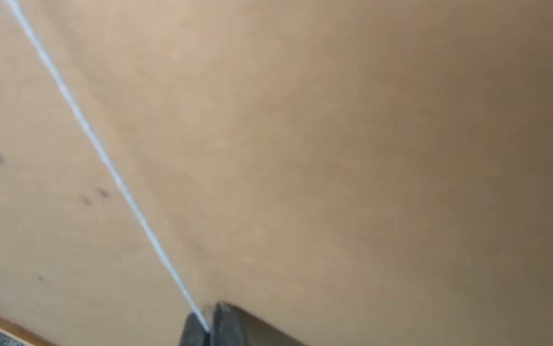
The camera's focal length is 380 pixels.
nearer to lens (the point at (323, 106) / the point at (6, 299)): the point at (323, 106)
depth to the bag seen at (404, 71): 2 in
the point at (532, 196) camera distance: 2 in
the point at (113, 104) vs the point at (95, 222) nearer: the point at (113, 104)
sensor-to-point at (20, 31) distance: 2 in
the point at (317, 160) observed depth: 2 in
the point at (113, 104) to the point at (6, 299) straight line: 5 in
